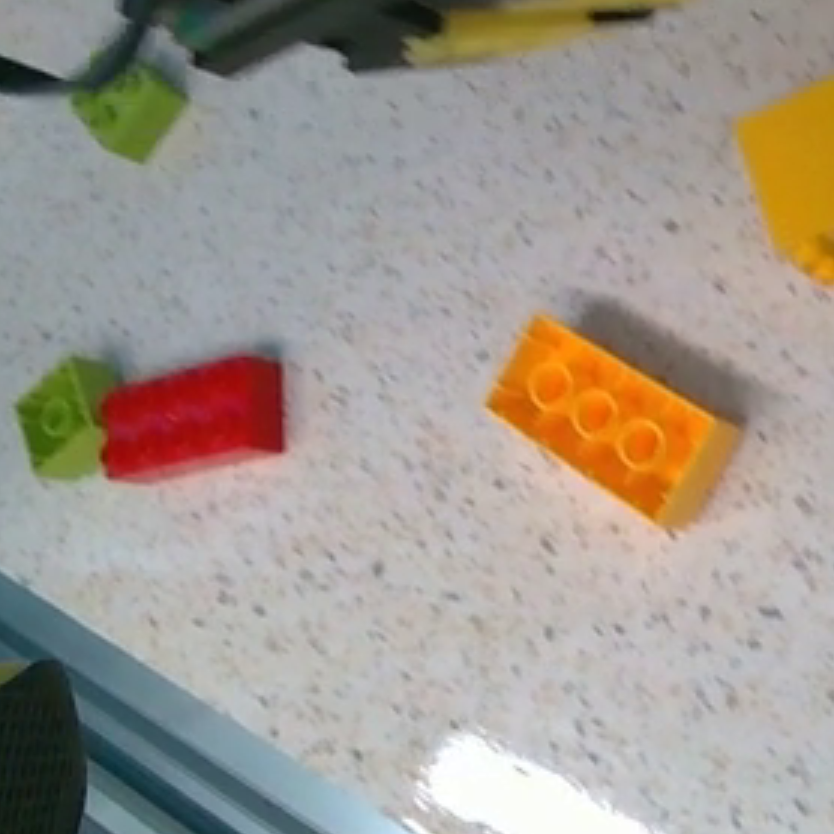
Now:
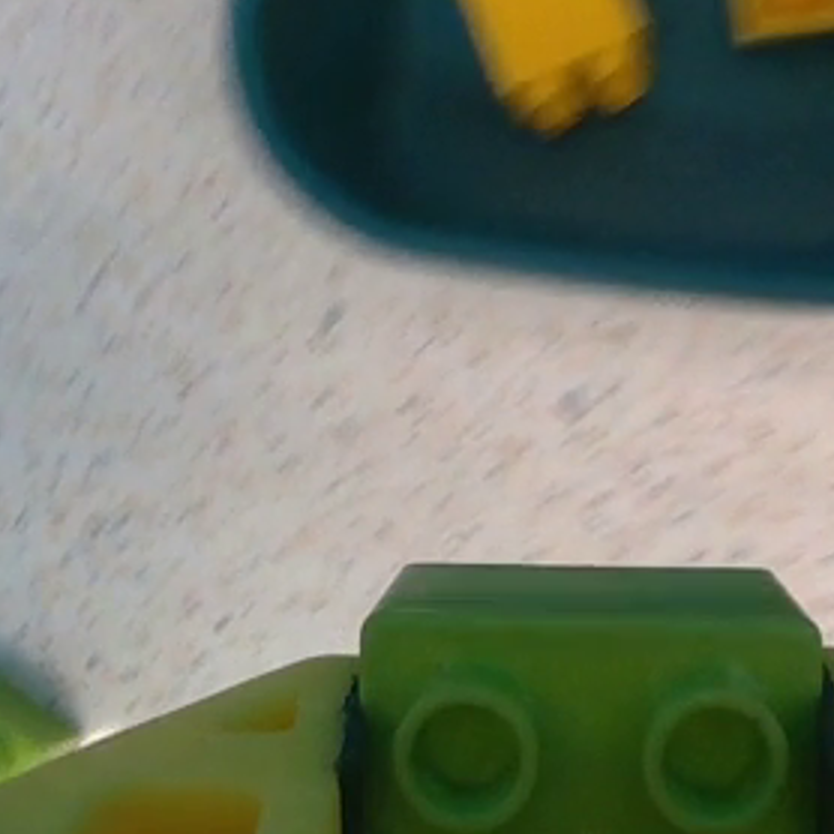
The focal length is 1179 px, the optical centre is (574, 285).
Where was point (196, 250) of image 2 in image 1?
out of view
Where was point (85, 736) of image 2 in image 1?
[189, 102]
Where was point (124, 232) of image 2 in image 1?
out of view
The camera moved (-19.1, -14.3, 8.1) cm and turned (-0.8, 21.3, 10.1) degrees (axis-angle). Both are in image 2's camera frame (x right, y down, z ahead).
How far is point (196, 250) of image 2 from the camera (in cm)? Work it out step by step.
Match in image 1: out of view, so can't triangulate
Estimated depth ≈ 29.6 cm
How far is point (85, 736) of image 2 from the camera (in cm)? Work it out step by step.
Match in image 1: (189, 102)
Lens distortion: small
Corrected for the turn = (189, 102) rotated by (0.8, -21.3, -10.1) degrees = (-431, 172)
Shift in y = 172 − 736 = -564 px
Pixels from centre = 172 − 285 = -113 px
Depth = (focal length × move down − pixels from centre × move ahead) ÷ shift = (1179 × (-14.3) − (-113) × 8.1) ÷ (-564) = (-16859.7 − (-915.3)) ÷ (-564) = -15944.4 ÷ (-564) = 28.3 cm
